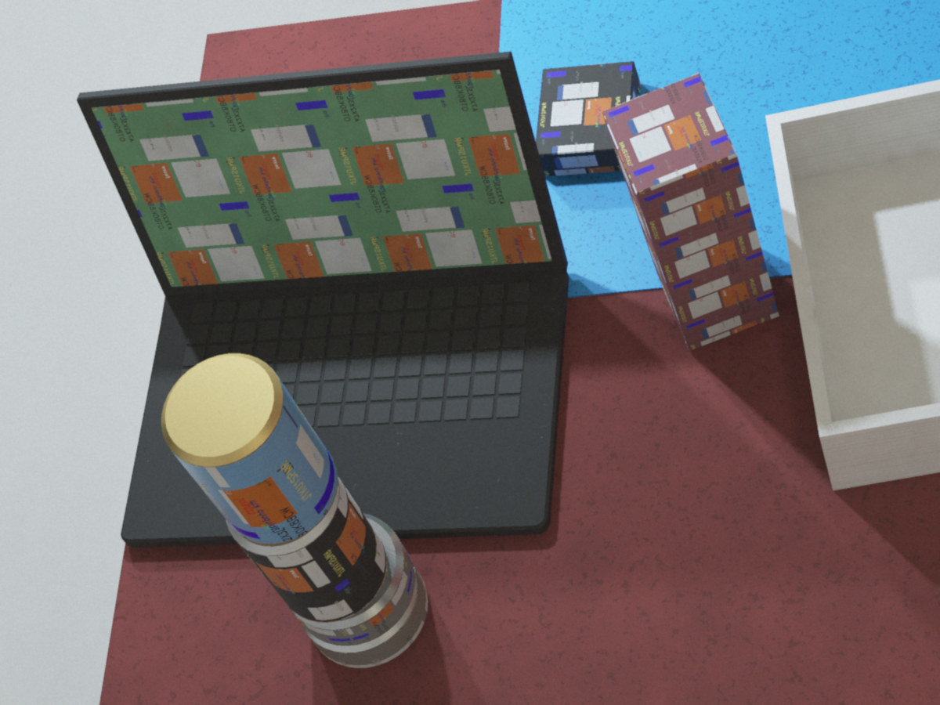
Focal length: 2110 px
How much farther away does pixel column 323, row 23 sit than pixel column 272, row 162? 0.8 feet.
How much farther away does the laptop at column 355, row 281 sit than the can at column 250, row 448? 1.3 feet.
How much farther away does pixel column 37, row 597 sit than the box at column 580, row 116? 2.7 feet.
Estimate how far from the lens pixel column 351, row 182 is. 4.9 feet.
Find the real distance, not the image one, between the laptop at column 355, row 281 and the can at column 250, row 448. 1.3 feet.
